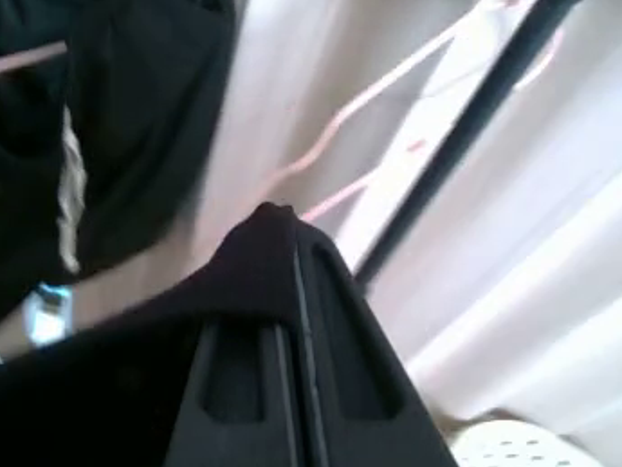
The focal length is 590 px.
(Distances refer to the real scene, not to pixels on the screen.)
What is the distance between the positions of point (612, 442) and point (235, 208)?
889mm

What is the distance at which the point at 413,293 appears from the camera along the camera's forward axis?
93.3cm

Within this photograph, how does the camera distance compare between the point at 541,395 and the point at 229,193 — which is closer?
the point at 229,193

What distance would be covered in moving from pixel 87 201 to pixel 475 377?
2.575 feet

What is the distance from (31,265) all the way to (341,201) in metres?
0.393

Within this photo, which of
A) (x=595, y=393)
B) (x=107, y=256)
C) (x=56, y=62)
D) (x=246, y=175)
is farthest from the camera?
(x=595, y=393)

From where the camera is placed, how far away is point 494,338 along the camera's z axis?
39.22 inches

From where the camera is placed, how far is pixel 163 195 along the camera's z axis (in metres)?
0.643

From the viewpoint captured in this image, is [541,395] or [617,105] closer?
[617,105]

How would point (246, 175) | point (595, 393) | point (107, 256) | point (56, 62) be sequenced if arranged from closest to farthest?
point (56, 62), point (107, 256), point (246, 175), point (595, 393)

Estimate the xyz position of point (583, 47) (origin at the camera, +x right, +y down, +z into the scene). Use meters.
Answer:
(0.270, -0.185, 0.636)

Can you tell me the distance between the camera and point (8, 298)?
517mm

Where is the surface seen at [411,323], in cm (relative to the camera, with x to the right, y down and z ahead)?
(16.0, 14.6, 96.3)

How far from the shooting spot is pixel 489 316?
922 millimetres

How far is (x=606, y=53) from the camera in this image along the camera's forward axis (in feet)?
2.059

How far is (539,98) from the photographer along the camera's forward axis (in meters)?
0.686

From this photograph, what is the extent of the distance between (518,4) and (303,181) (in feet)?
1.099

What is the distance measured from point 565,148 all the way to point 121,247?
1.669ft

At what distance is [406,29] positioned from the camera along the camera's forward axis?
2.007 ft

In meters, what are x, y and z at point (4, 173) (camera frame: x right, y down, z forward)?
(-0.221, -0.043, 0.405)

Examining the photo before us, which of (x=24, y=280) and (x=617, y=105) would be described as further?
(x=617, y=105)

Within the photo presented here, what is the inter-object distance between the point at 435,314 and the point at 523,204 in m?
0.240

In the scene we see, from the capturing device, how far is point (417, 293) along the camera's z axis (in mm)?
927
